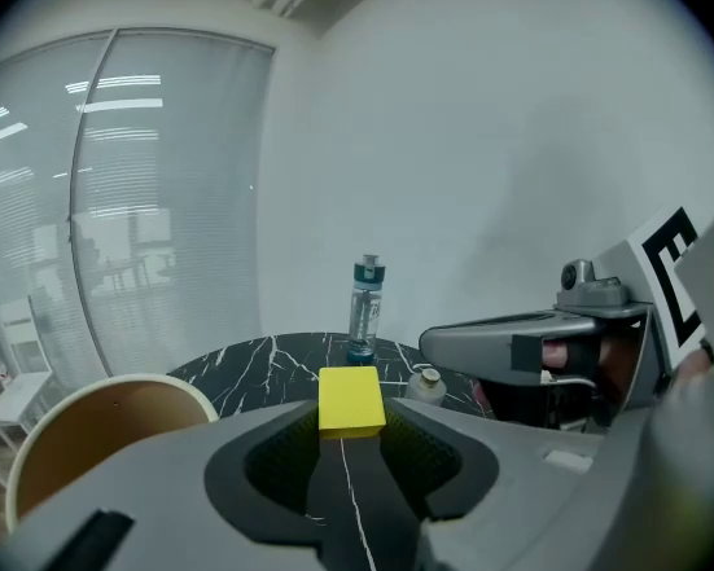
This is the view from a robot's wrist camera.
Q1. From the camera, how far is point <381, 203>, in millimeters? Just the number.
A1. 702

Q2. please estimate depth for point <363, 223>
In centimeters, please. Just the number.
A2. 76.6

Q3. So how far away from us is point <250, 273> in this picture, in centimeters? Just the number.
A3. 113.7

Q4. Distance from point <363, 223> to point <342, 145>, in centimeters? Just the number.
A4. 39.3

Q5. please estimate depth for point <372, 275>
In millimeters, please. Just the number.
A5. 409

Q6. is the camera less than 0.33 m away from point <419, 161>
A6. No.

